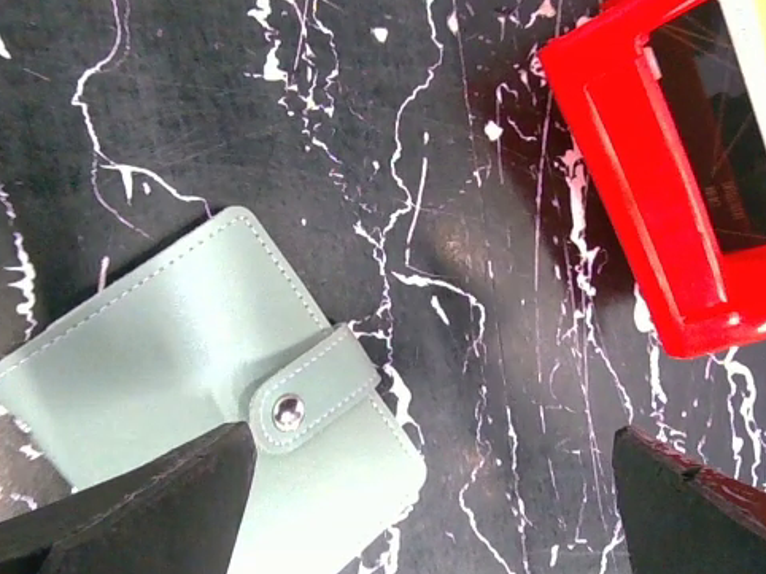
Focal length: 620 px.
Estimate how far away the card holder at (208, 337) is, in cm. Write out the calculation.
Actual span: about 10.5 cm
Opposite edges: (107, 289), (342, 565)
Apparent span = sqrt((342 - 107)^2 + (565 - 289)^2) = 362 px
Distance = focal length * actual span / apparent span = 620 * 10.5 / 362 = 18.0 cm
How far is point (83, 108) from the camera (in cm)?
15.9
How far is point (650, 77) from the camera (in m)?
0.185
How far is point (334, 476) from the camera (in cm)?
19.1
